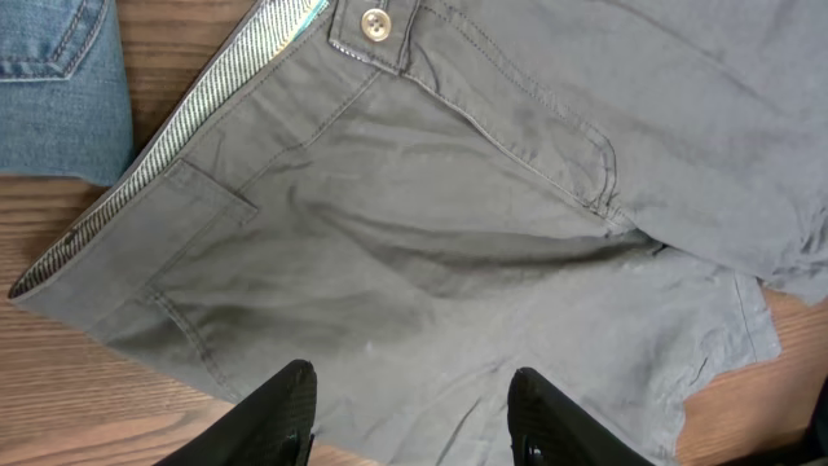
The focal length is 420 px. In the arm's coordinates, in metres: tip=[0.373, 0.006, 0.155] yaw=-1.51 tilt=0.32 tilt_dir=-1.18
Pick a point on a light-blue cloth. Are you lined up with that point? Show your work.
Light-blue cloth: pixel (65, 92)
Going straight down, the gripper lands at: (327, 196)
Error right in the image ≈ -0.105 m
Error up in the image ≈ 0.058 m
Image right, in the arm's axes = (cos(yaw), sin(yaw)) = (cos(-1.51), sin(-1.51)) = (0.061, -0.998)
Image up, in the arm's axes = (-sin(yaw), cos(yaw)) = (0.998, 0.061)
Move = error right × image right + error up × image up = -0.105 × (0.061, -0.998) + 0.058 × (0.998, 0.061) = (0.051, 0.108) m
New position = tip + move = (0.373, 0.006) + (0.051, 0.108) = (0.424, 0.114) m
Distance to move = √(0.051² + 0.108²) = 0.119 m
Lined up (within 0.02 m)? 0.119 ≥ 0.02, so no
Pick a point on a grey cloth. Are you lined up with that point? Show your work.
Grey cloth: pixel (496, 193)
Going straight down, the gripper lands at: (327, 196)
Error right in the image ≈ 0.108 m
Error up in the image ≈ -0.005 m
Image right, in the arm's axes = (cos(yaw), sin(yaw)) = (cos(-1.51), sin(-1.51)) = (0.061, -0.998)
Image up, in the arm's axes = (-sin(yaw), cos(yaw)) = (0.998, 0.061)
Move = error right × image right + error up × image up = 0.108 × (0.061, -0.998) + (-0.005) × (0.998, 0.061) = (0.002, -0.108) m
New position = tip + move = (0.373, 0.006) + (0.002, -0.108) = (0.375, -0.102) m
Distance to move = √(0.002² + (-0.108)²) = 0.108 m
Lined up (within 0.02 m)? 0.108 ≥ 0.02, so no
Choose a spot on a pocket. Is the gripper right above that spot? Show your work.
Pocket: pixel (49, 27)
Going straight down, the gripper lands at: (327, 196)
Error right in the image ≈ -0.103 m
Error up in the image ≈ 0.081 m
Image right, in the arm's axes = (cos(yaw), sin(yaw)) = (cos(-1.51), sin(-1.51)) = (0.061, -0.998)
Image up, in the arm's axes = (-sin(yaw), cos(yaw)) = (0.998, 0.061)
Move = error right × image right + error up × image up = -0.103 × (0.061, -0.998) + 0.081 × (0.998, 0.061) = (0.075, 0.108) m
New position = tip + move = (0.373, 0.006) + (0.075, 0.108) = (0.448, 0.114) m
Distance to move = √(0.075² + 0.108²) = 0.131 m
Lined up (within 0.02 m)? 0.131 ≥ 0.02, so no
